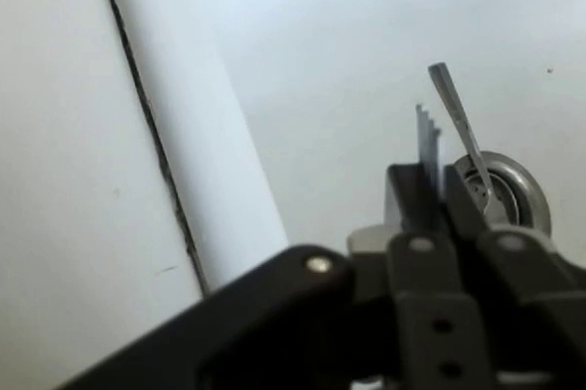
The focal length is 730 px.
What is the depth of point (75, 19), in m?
0.36
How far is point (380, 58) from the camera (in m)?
0.62
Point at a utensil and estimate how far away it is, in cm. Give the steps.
Pixel: (440, 74)
Edge pixels: (435, 63), (491, 203)
Apparent span = sqrt((491 - 435)**2 + (203 - 63)**2) = 151 px
Physical span ~ 13.3 cm
Depth = focal length * physical span / apparent span = 730 * 13.3 / 151 = 64.3 cm
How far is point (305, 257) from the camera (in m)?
0.12
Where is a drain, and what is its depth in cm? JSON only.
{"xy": [519, 208], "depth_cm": 64.3}
